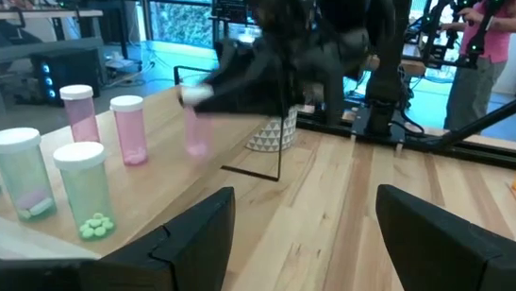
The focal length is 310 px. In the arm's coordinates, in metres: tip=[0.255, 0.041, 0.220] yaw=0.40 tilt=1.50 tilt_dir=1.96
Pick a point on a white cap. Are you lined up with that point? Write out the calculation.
White cap: at (13, 140)
Where the gripper would land, going straight down: below the image
Gap right in the image ≈ -0.174 m
Gap up in the image ≈ 0.081 m
Image right, in the arm's axes = (cos(yaw), sin(yaw)) = (cos(0.40), sin(0.40)) = (0.921, 0.389)
Image up, in the arm's axes = (-sin(yaw), cos(yaw)) = (-0.389, 0.921)
Move = gap right * image right + gap up * image up = -0.174 * (0.921, 0.389) + 0.081 * (-0.389, 0.921) = (-0.192, 0.007) m
New position = tip + move = (0.255, 0.041) + (-0.192, 0.007) = (0.063, 0.048) m
Distance to move = sqrt((-0.192)^2 + 0.007^2) = 0.192 m
Lined up (within 0.02 m)? 0.192 >= 0.02, so no
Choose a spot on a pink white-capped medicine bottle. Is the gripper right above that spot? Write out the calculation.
Pink white-capped medicine bottle: at (193, 93)
Where the gripper would land, going straight down: below the image
Gap right in the image ≈ -0.082 m
Gap up in the image ≈ 0.165 m
Image right, in the arm's axes = (cos(yaw), sin(yaw)) = (cos(0.40), sin(0.40)) = (0.921, 0.389)
Image up, in the arm's axes = (-sin(yaw), cos(yaw)) = (-0.389, 0.921)
Move = gap right * image right + gap up * image up = -0.082 * (0.921, 0.389) + 0.165 * (-0.389, 0.921) = (-0.140, 0.120) m
New position = tip + move = (0.255, 0.041) + (-0.140, 0.120) = (0.115, 0.161) m
Distance to move = sqrt((-0.140)^2 + 0.120^2) = 0.184 m
Lined up (within 0.02 m)? 0.184 >= 0.02, so no
